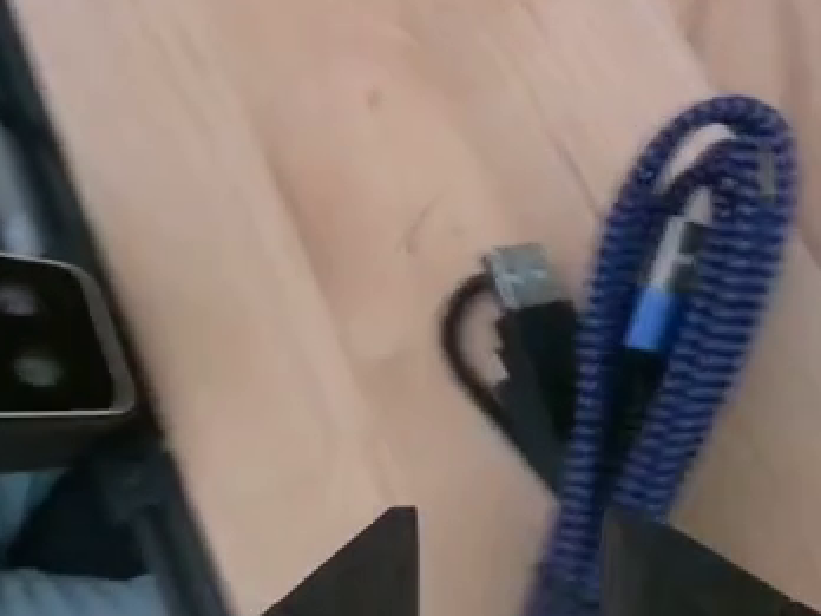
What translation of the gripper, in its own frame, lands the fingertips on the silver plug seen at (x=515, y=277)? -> Right: 0.3 centimetres / up: 2.7 centimetres / forward: 4.9 centimetres
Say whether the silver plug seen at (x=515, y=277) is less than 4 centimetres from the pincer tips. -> Nope
